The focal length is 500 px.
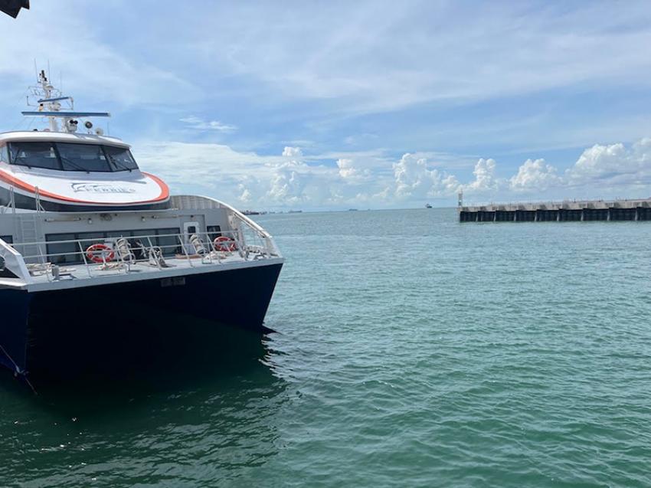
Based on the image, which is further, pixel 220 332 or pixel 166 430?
pixel 220 332

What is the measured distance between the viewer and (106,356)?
37.8ft

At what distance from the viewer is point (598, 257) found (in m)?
32.0

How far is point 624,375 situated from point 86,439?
37.1 ft

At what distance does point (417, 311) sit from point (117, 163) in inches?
454

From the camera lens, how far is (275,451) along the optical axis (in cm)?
841

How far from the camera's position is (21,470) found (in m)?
7.85

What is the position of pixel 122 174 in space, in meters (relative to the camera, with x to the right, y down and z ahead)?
(-6.40, -2.19, 15.67)

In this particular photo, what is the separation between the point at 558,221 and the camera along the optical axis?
250 feet

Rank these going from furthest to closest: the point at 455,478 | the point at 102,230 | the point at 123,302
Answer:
1. the point at 102,230
2. the point at 123,302
3. the point at 455,478

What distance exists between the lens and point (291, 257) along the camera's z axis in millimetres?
41781

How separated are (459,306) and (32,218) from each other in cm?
1429

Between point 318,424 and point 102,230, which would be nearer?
point 318,424

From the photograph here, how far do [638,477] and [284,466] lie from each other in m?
5.29

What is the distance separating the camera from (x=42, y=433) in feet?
29.7

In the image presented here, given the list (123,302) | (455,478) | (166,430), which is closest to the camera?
(455,478)

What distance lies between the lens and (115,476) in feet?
25.0

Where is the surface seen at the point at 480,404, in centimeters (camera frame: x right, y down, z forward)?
(308, 318, 989)

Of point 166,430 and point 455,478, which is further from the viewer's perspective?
point 166,430

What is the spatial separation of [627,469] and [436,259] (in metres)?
27.9

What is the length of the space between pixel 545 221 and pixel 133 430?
78.6m

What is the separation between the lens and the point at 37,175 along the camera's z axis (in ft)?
46.0

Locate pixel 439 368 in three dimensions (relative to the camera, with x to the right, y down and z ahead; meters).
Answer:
(2.78, 3.01, 12.09)
